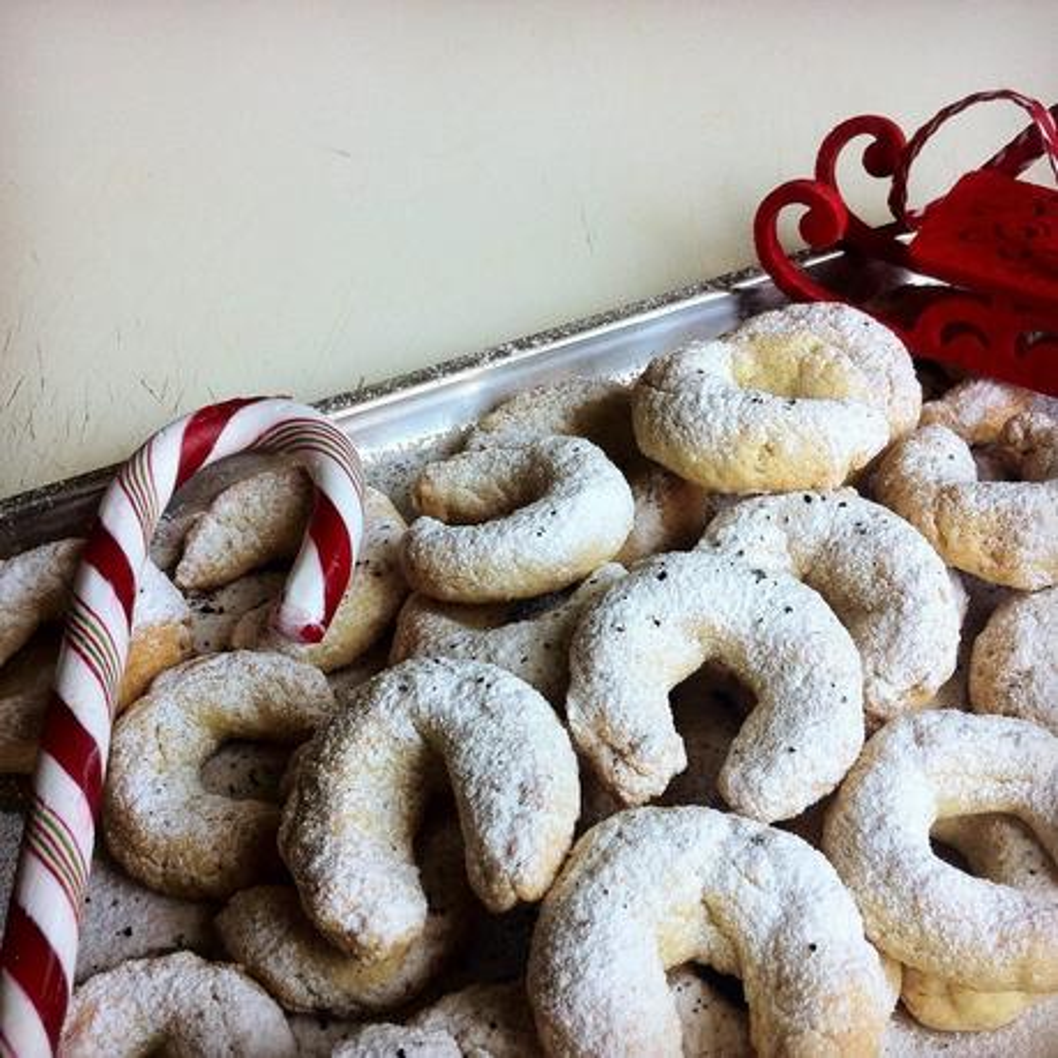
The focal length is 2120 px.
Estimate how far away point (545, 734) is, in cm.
35.9
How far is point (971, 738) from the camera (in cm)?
37.8
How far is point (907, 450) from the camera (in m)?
0.443
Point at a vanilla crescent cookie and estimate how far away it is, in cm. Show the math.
Position in the image: (399, 787)
Edge pixels: (300, 890), (552, 711)
Size in the image = √((552 − 300)² + (890 − 711)²) = 309 px
Actual size ≈ 5.2 cm
Depth = focal length × actual size / size in the image = 2120 × 5.2 / 309 = 35.7 cm
